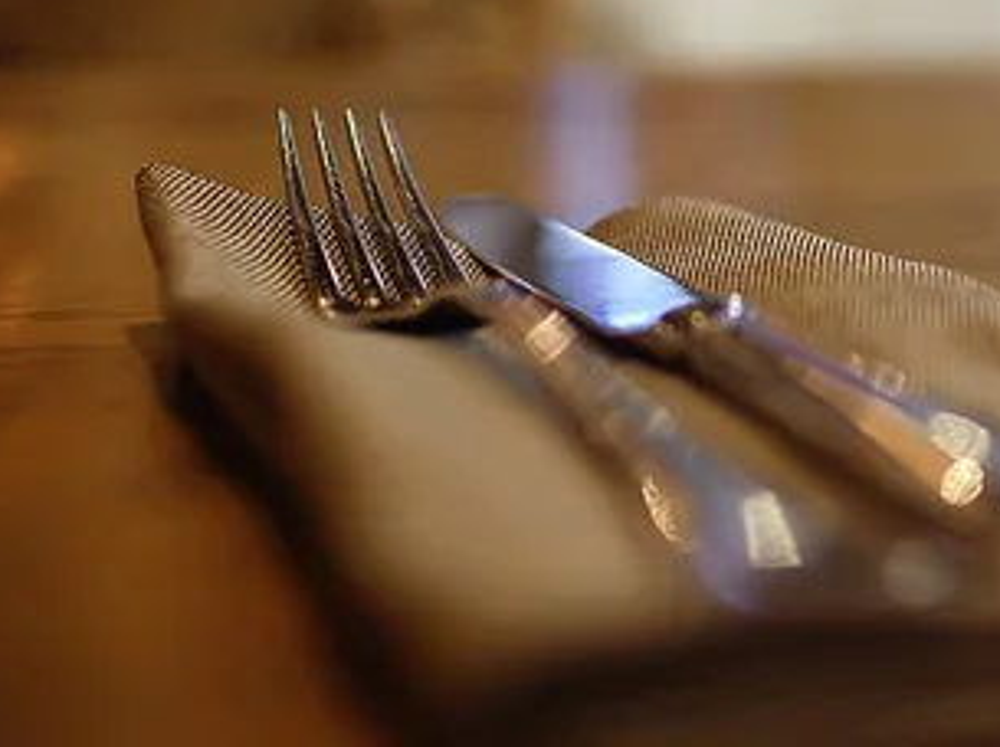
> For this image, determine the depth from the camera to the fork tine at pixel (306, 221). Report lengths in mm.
662
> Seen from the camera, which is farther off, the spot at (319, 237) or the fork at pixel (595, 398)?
spot at (319, 237)
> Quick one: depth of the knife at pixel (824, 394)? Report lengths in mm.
563
